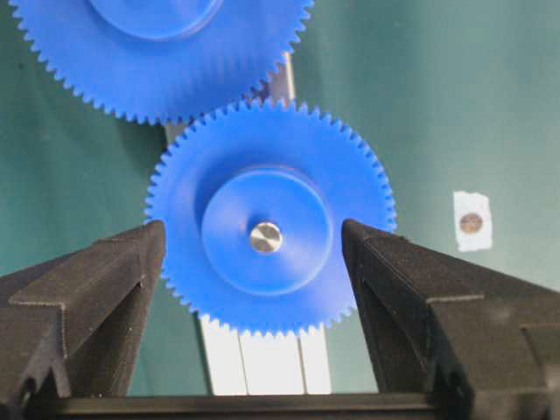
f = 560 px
the shaft at [267, 237] grip opening = 1.2 cm
range the small gear at [269, 220] to the shaft at [267, 237] = 0.7 cm
